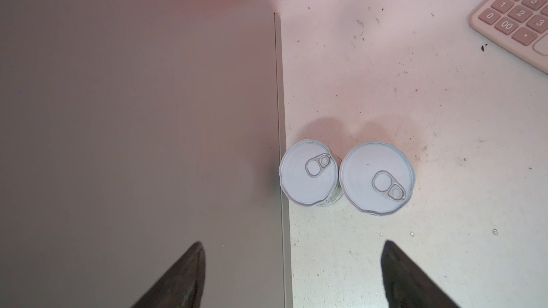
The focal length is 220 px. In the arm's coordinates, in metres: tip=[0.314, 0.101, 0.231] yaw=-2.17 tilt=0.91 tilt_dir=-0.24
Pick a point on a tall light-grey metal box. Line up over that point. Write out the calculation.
Tall light-grey metal box: at (122, 102)
Where the gripper would land: (357, 229)
Gap right in the image ≈ -0.096 m
Gap up in the image ≈ 0.075 m
Image right, in the arm's axes = (cos(yaw), sin(yaw)) = (cos(-2.17), sin(-2.17)) = (-0.564, -0.826)
Image up, in the arm's axes = (-sin(yaw), cos(yaw)) = (0.826, -0.564)
Move = gap right * image right + gap up * image up = -0.096 * (-0.564, -0.826) + 0.075 * (0.826, -0.564) = (0.116, 0.037) m
Target = tip + move = (0.314, 0.101) + (0.116, 0.037) = (0.430, 0.138) m
Distance to move = sqrt(0.116^2 + 0.037^2) = 0.122 m
Already lined up (within 0.02 m)? 0.122 >= 0.02, so no
